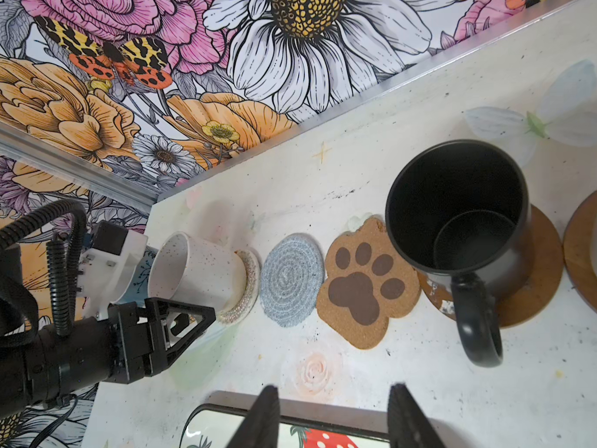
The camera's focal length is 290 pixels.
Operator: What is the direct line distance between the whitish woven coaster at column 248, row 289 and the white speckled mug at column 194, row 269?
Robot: 3.3 in
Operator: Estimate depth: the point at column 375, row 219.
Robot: 12.4 in
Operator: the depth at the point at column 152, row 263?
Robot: 17.0 in
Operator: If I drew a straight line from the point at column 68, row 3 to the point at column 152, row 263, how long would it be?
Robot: 12.2 in
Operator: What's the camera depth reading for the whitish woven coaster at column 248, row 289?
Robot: 16.2 in
